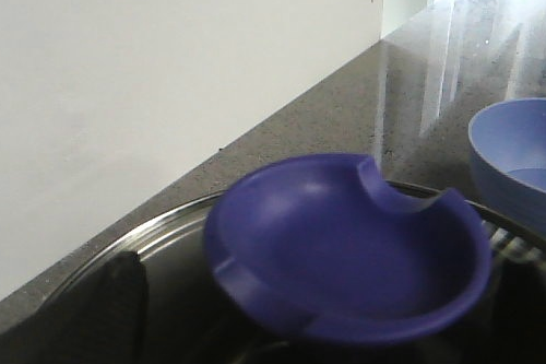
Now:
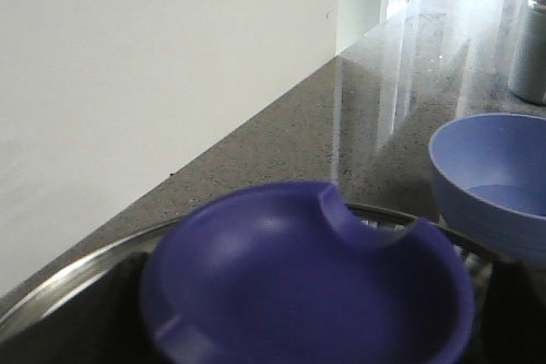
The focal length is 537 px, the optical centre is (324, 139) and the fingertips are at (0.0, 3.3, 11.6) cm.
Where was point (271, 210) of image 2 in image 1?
[314, 177]
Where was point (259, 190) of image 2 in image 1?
[303, 160]
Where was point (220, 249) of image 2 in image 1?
[269, 207]
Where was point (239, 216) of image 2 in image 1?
[286, 182]
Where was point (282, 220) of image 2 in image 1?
[324, 186]
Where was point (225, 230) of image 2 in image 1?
[274, 192]
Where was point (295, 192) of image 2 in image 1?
[336, 163]
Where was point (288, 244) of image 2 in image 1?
[330, 206]
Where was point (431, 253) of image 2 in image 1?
[455, 219]
